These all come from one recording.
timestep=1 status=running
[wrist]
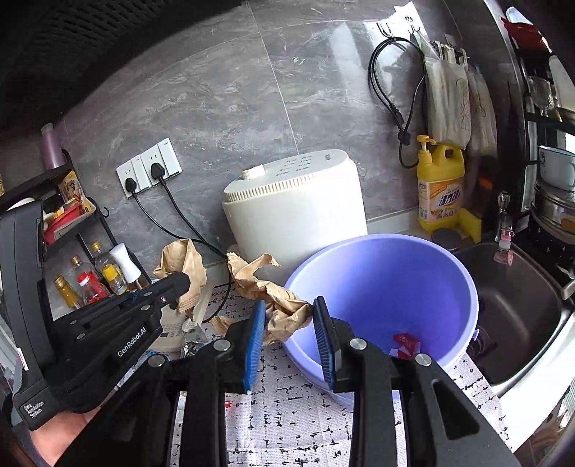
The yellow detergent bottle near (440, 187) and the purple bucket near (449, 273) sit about 13.2 inches from each other.
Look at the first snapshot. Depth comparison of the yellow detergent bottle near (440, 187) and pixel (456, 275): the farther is the yellow detergent bottle near (440, 187).
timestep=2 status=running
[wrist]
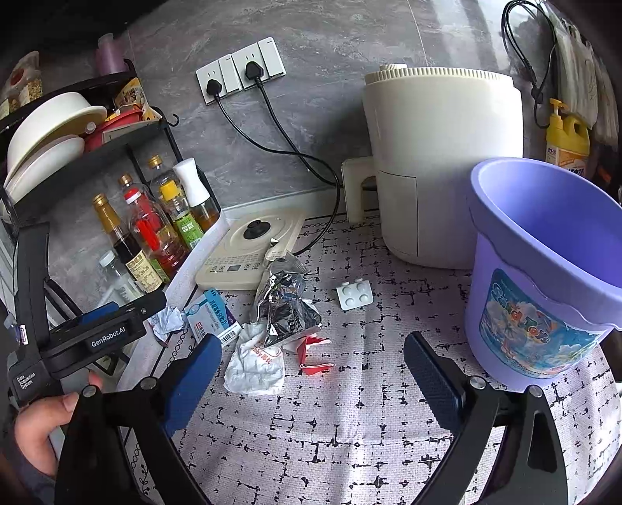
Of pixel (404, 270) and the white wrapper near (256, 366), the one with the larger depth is pixel (404, 270).
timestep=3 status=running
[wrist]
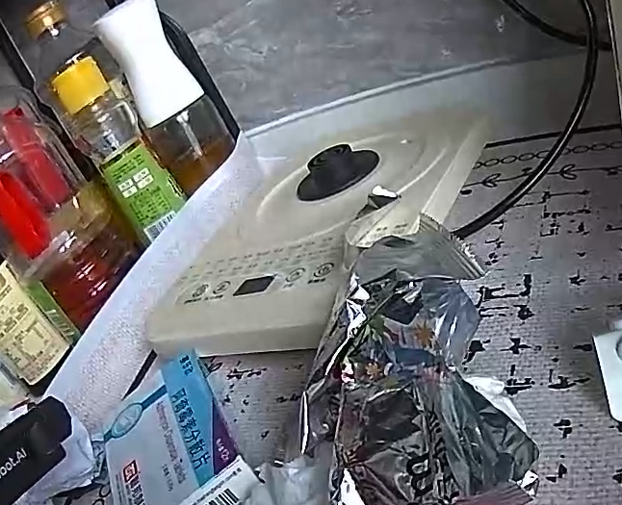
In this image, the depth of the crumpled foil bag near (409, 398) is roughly 6.4 inches.
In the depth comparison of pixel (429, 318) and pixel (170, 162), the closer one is pixel (429, 318).
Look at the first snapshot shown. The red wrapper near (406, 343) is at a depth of 10.4 inches.
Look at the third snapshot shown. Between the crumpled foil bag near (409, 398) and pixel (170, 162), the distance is 13.5 inches.
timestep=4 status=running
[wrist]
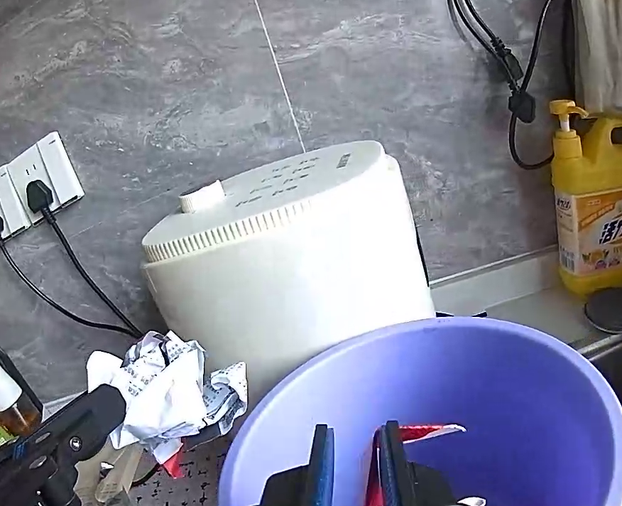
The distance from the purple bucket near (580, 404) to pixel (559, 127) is 15.2 inches.
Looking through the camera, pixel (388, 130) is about 18.4 inches away.
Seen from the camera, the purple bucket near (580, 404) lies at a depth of 6.9 inches.
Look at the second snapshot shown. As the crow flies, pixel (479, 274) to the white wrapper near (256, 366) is 9.6 inches.
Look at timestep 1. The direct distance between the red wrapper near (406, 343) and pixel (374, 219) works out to 13.5 inches.
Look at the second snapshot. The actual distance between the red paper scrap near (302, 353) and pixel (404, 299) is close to 5.6 inches.
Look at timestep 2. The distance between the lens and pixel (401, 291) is 11.5 inches.
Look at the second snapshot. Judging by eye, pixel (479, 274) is 6.4 inches from the camera.
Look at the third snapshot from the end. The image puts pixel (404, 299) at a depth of 11.1 inches.
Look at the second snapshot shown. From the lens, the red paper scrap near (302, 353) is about 9.0 inches away.
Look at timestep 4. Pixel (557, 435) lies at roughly 7.9 inches from the camera.
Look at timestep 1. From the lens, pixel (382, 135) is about 16.9 inches away.
